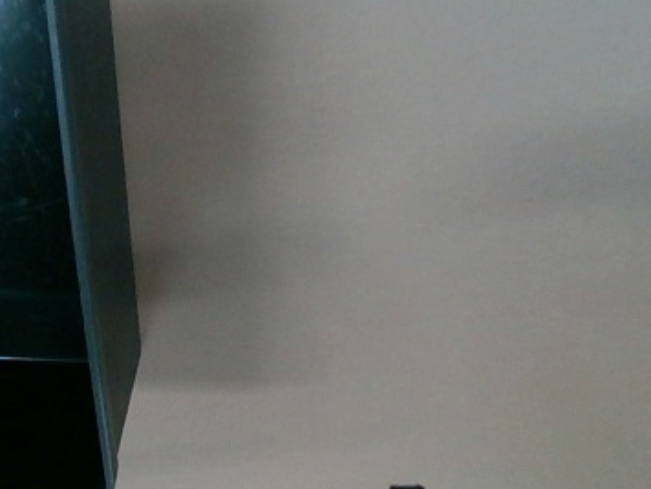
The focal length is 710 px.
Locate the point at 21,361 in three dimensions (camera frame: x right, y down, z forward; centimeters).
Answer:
(-16.8, 6.5, 37.3)

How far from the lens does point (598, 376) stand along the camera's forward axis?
0.394 meters

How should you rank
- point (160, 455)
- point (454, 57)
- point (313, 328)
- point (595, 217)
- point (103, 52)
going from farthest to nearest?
point (160, 455) > point (313, 328) > point (595, 217) > point (454, 57) > point (103, 52)

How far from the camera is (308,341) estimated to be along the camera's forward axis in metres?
0.386

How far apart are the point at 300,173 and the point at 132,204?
0.286 ft

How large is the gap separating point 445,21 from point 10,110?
0.208 m

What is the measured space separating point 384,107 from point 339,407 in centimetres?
17.0

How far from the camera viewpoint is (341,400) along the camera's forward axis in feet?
1.312

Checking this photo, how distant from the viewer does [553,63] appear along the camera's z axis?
1.085ft

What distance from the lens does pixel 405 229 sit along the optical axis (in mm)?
361

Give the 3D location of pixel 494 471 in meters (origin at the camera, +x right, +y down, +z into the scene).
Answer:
(0.095, 0.129, 0.419)

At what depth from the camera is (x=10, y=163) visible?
0.336m

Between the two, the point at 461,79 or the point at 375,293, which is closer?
the point at 461,79

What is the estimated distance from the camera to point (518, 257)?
367 millimetres

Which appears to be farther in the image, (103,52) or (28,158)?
(28,158)

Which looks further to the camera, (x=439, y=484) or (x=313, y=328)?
(x=439, y=484)

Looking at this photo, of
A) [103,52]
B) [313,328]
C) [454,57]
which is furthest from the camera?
[313,328]

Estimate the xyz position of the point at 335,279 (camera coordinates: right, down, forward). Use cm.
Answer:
(0.4, 1.8, 37.1)

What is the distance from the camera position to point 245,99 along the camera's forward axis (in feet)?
1.097

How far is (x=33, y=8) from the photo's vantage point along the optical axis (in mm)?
308

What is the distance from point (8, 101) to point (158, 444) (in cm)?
21.4

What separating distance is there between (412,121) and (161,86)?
120mm

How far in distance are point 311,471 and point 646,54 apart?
27.8 centimetres
